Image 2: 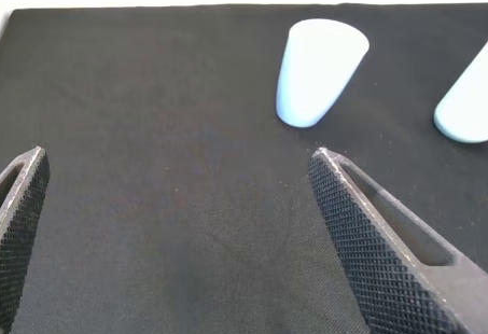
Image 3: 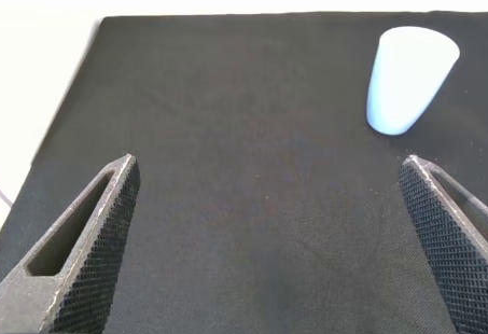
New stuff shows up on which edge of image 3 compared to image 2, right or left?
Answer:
Left.
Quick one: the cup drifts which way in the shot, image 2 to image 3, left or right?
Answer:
Right.
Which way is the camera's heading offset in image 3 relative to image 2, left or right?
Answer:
Left.
